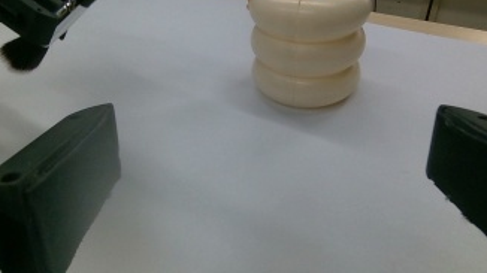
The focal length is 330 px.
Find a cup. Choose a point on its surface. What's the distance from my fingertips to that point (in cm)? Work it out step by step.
Where the fingertips would meet: at (268, 111), depth ≈ 11.2 cm
Cup: at (308, 41), depth ≈ 25.4 cm
Forward = object depth - fingertip depth = 25.4 - 11.2 = 14.2 cm
Right of the fingertips ≈ 4.2 cm
Down from the fingertips ≈ -4.7 cm
Distance = sqrt(forward^2 + right^2 + down^2) = sqrt(14.2^2 + 4.2^2 + (-4.7)^2) = 15.5 cm
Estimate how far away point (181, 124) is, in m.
0.286
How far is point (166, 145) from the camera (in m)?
0.263
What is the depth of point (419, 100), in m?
0.296
